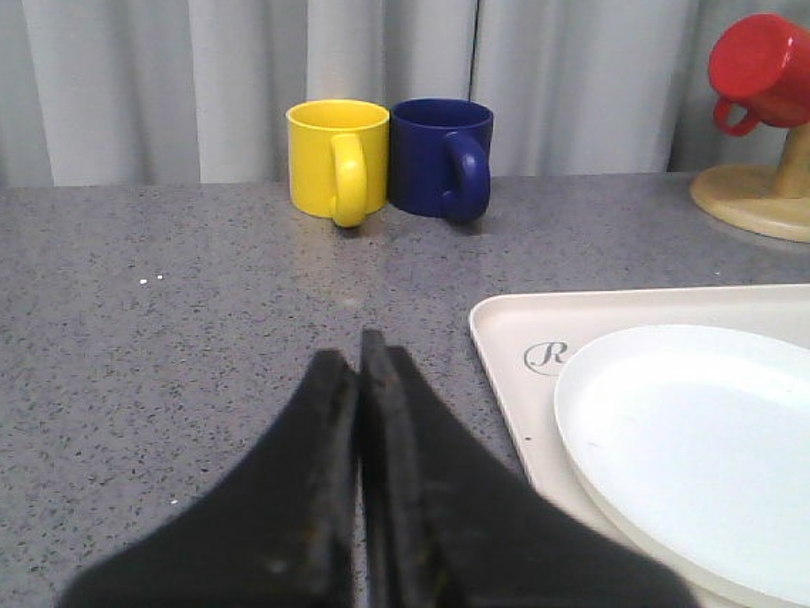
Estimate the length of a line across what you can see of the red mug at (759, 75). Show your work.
Physical span ≈ 7.8 cm
Endpoints: (759, 14), (759, 121)
Apparent span = 121 − 14 = 107 px
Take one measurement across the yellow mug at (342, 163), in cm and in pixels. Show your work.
Physical span ≈ 8.5 cm
Endpoints: (289, 163), (387, 163)
Apparent span = 387 − 289 = 98 px
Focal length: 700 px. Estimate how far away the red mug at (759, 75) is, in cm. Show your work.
Distance from the camera = focal length × physical span ÷ apparent span = 700 × 7.8 ÷ 107 = 51.0 cm
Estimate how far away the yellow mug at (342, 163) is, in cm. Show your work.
Distance from the camera = focal length × physical span ÷ apparent span = 700 × 8.5 ÷ 98 = 60.7 cm
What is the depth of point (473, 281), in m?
0.506
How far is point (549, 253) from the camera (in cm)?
54.5
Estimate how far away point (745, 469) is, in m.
0.340
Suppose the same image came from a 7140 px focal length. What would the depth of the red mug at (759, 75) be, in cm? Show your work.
Distance from the camera = focal length × physical span ÷ apparent span = 7140 × 7.8 ÷ 107 = 520.5 cm
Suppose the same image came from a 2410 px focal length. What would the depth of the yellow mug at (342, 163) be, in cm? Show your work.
Distance from the camera = focal length × physical span ÷ apparent span = 2410 × 8.5 ÷ 98 = 209.0 cm
